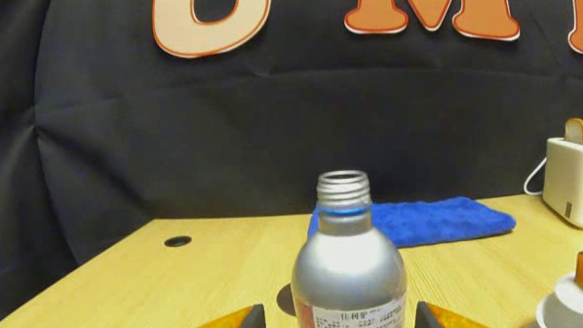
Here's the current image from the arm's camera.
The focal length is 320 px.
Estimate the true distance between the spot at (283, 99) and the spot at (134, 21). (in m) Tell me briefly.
From the spot at (283, 99) to the spot at (134, 21) it is 0.363 m.
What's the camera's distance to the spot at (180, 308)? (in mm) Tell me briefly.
Relative to the camera, the spot at (180, 308) sits at a depth of 303 mm.
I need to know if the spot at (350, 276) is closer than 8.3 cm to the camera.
No
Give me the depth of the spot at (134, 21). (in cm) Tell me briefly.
The distance from the camera to the spot at (134, 21) is 50.5 cm.
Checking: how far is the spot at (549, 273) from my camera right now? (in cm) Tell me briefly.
The spot at (549, 273) appears at a camera distance of 24.2 cm.
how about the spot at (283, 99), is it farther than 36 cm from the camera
Yes
